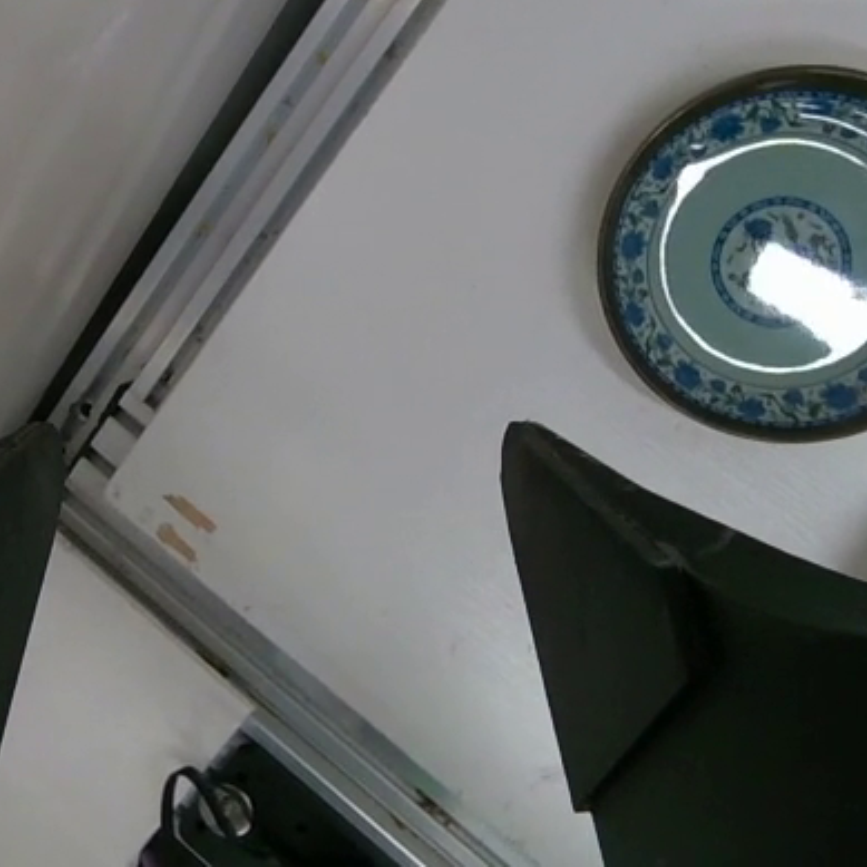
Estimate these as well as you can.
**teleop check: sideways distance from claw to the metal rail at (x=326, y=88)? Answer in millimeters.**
Right: 15 mm.

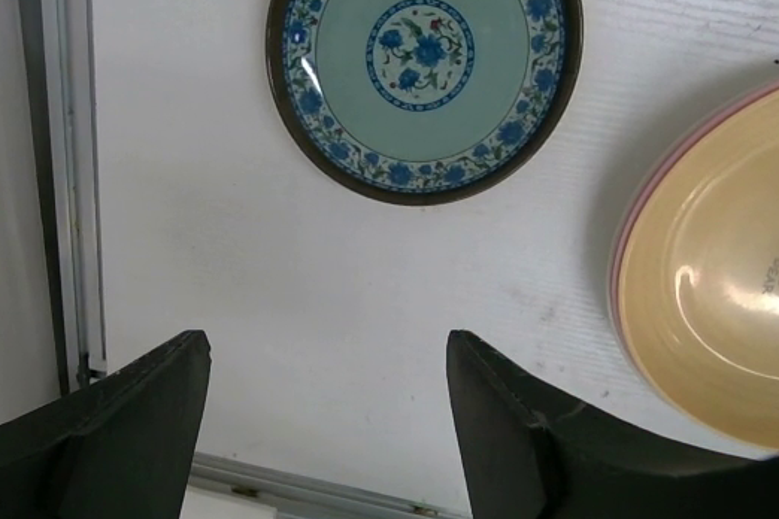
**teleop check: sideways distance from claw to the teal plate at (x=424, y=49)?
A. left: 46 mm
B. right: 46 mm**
B.

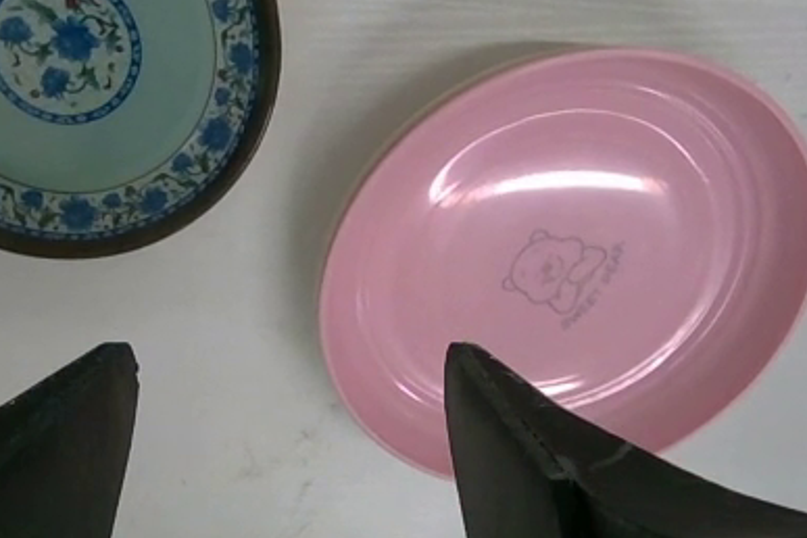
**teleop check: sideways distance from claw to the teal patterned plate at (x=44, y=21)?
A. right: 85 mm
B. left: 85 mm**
B.

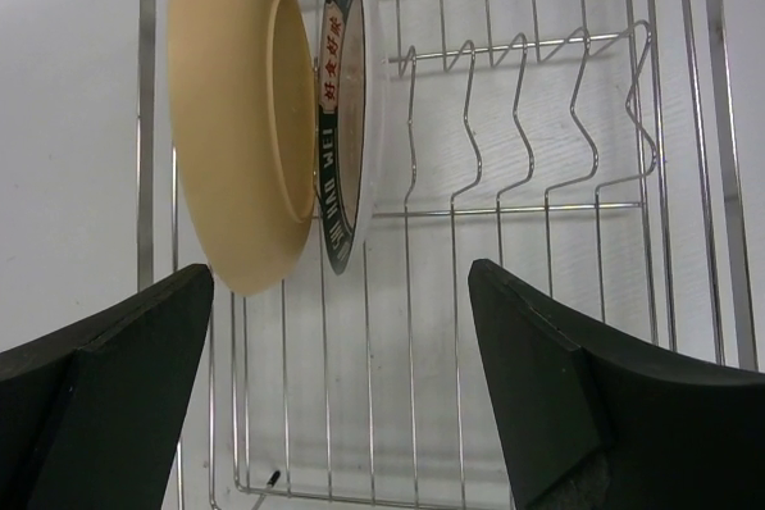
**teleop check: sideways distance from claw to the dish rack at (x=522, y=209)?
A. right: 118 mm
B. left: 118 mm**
A.

